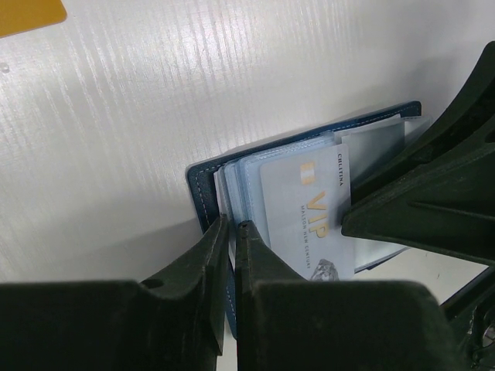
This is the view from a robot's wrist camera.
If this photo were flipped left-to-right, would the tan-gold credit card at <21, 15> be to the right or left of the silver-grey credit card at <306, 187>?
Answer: Right.
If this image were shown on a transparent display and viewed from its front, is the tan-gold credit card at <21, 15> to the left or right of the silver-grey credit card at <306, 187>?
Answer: Left.
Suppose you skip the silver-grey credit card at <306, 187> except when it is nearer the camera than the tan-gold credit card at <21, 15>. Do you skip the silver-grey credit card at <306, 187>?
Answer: Yes.
